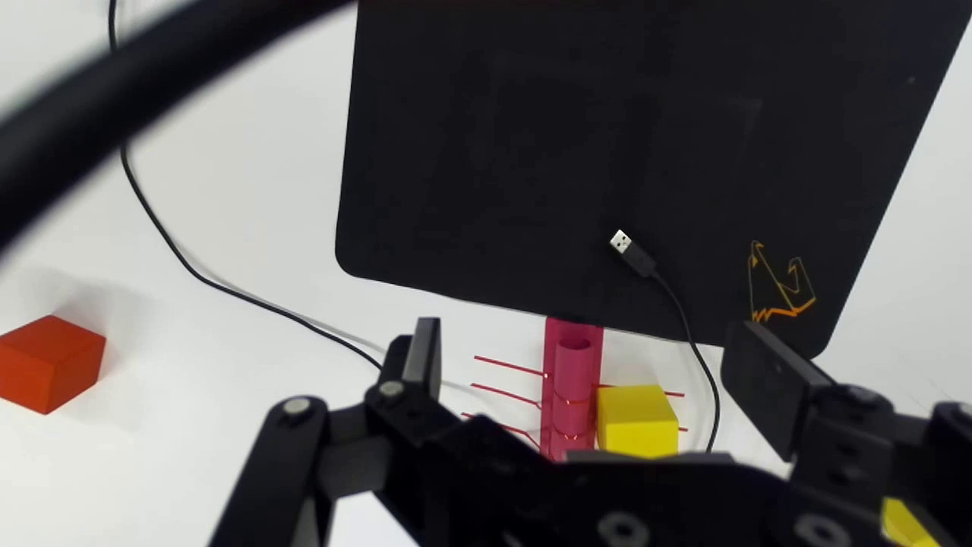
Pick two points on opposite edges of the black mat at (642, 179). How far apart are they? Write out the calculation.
Physical size ~ 37.3 cm
Opposite edges: (342, 179), (899, 179)
Size in the image = 899 - 342 = 557 px
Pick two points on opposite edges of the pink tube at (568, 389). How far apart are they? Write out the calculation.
Physical size ~ 4.2 cm
Opposite edges: (541, 388), (596, 392)
Size in the image = sqrt((596 - 541)**2 + (392 - 388)**2) = 55 px
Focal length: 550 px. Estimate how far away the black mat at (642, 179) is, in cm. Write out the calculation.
Distance from the camera = focal length * physical size / size in the image = 550 * 37.3 / 557 = 36.8 cm
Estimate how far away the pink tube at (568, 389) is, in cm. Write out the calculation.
Distance from the camera = focal length * physical size / size in the image = 550 * 4.2 / 55 = 42.0 cm
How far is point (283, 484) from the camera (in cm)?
9.0
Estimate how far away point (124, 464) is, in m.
0.50
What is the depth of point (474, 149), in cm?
37.5
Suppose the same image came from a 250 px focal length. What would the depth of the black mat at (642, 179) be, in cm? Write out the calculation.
Distance from the camera = focal length * physical size / size in the image = 250 * 37.3 / 557 = 16.7 cm
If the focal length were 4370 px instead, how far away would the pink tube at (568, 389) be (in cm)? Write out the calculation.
Distance from the camera = focal length * physical size / size in the image = 4370 * 4.2 / 55 = 333.7 cm
